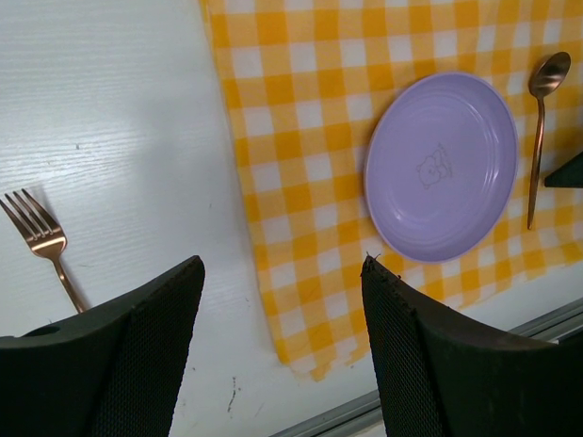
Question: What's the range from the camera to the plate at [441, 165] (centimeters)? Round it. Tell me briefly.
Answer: Seen from the camera, the plate at [441, 165] lies at a depth of 41 centimeters.

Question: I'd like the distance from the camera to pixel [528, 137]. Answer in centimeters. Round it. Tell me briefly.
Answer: Pixel [528, 137] appears at a camera distance of 44 centimeters.

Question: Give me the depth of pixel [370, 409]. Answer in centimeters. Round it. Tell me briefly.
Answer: The z-distance from the camera to pixel [370, 409] is 45 centimeters.

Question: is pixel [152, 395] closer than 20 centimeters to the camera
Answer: Yep.

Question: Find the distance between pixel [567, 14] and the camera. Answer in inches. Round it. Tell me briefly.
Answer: The camera sees pixel [567, 14] at a depth of 17 inches.

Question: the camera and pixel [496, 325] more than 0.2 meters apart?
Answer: Yep.

